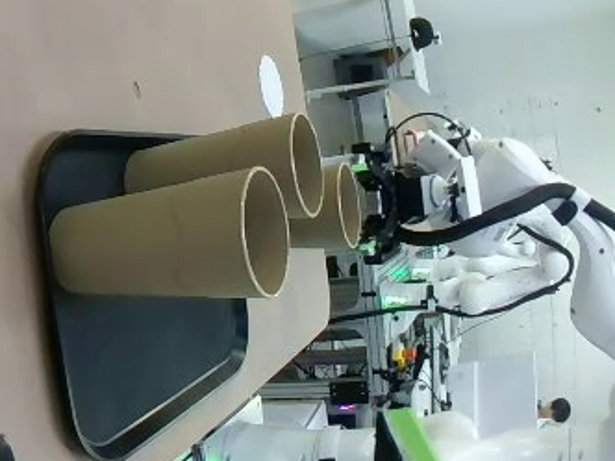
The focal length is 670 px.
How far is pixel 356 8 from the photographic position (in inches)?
157.22

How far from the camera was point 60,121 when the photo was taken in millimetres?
485

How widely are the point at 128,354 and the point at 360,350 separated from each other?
214.6 centimetres

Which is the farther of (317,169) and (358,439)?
(358,439)

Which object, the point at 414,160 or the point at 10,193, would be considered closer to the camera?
the point at 10,193

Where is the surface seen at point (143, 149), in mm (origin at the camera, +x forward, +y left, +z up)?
(583, 145, 72)

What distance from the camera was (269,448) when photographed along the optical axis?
101.6 cm

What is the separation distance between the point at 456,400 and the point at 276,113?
200.6 centimetres

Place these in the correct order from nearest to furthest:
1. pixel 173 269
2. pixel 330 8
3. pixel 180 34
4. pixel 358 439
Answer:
pixel 173 269 → pixel 180 34 → pixel 358 439 → pixel 330 8

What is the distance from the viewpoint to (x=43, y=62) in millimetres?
467

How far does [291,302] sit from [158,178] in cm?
45.6

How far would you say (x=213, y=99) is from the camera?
77.3 centimetres

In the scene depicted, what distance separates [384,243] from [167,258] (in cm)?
48.9

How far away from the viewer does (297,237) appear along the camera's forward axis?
66.4 cm

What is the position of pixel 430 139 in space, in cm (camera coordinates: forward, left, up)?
(86.5, -16.2, 11.6)

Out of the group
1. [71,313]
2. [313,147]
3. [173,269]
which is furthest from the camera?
[313,147]

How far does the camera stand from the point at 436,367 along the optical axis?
2968mm

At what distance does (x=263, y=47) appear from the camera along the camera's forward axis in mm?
971

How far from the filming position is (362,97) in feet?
14.944

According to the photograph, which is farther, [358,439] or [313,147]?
[358,439]

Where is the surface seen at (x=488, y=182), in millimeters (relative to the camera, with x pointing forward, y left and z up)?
(891, -246, 62)

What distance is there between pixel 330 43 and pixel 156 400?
13.492ft

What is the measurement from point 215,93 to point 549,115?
5169 mm
